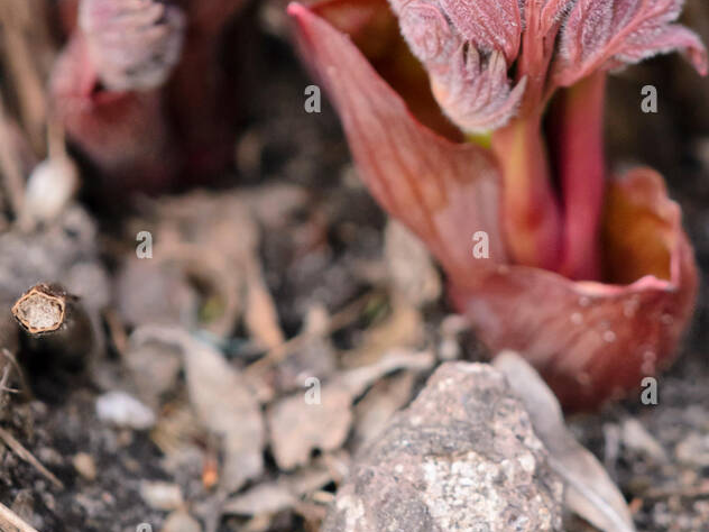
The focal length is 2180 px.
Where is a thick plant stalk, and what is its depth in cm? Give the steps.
Location: (581, 173)
Endpoints: (581, 82), (581, 277)
Apparent span = 277 - 82 = 195 px
Actual span: about 2.7 cm
Depth = focal length * actual span / apparent span = 2180 * 2.7 / 195 = 30.2 cm
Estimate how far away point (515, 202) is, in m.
0.303
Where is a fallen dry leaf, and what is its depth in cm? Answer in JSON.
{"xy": [574, 462], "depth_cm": 30.8}
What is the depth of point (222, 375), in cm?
32.5
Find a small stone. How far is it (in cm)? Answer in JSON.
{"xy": [453, 515], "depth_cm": 28.6}
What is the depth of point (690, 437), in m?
0.324
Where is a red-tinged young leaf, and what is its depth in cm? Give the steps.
Location: (404, 152)
Endpoints: (289, 9), (498, 255)
Apparent span = sqrt((498 - 289)^2 + (255 - 9)^2) = 323 px
Actual span: about 4.5 cm
Depth = focal length * actual span / apparent span = 2180 * 4.5 / 323 = 30.4 cm
